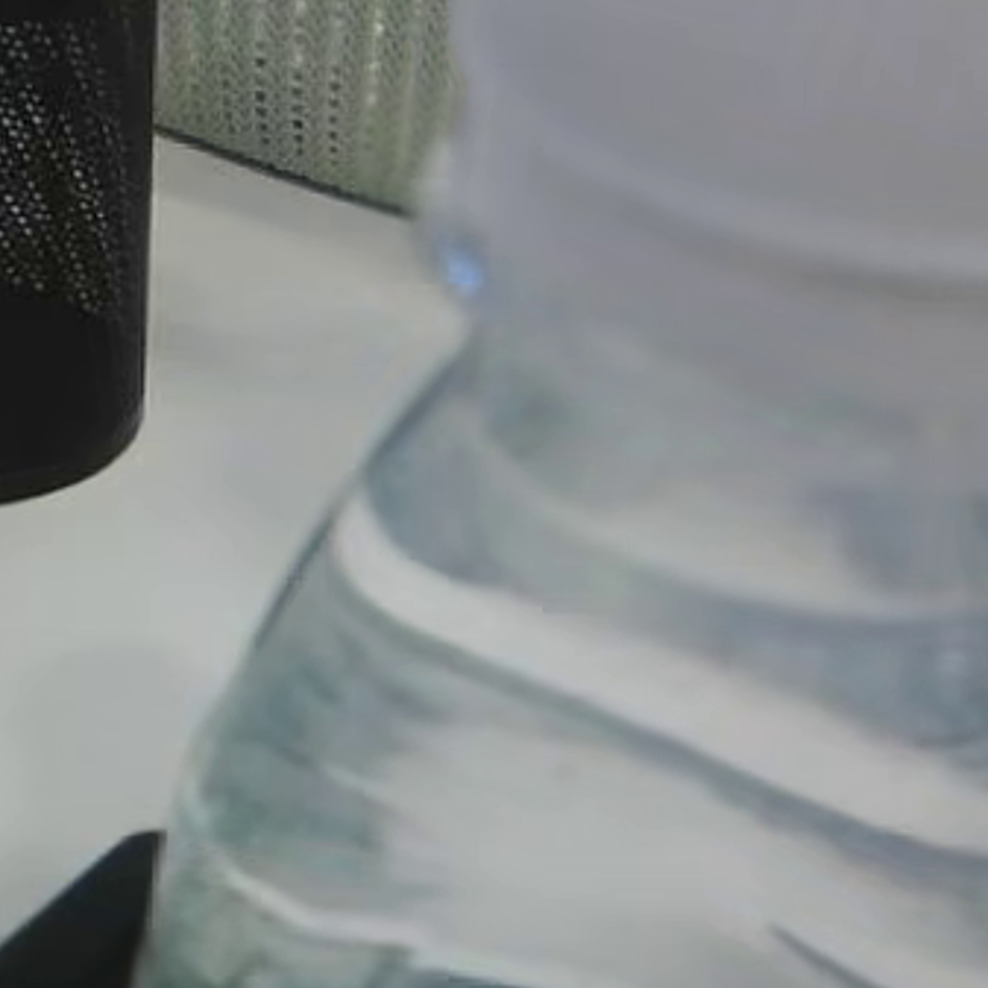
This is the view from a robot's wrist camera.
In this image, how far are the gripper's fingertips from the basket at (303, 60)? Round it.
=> Approx. 33cm
